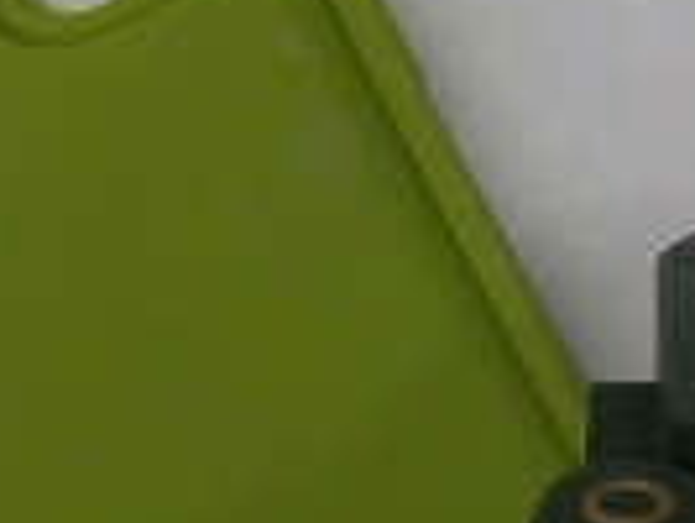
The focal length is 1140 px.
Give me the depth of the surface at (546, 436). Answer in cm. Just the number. 11.2
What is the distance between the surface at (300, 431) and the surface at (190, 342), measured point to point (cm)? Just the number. 1.5
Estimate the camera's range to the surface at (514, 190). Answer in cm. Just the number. 12.1
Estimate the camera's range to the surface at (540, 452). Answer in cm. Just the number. 11.2
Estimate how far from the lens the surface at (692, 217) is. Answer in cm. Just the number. 11.5
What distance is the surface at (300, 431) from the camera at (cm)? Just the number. 11.9
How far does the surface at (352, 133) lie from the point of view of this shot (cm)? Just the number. 12.6
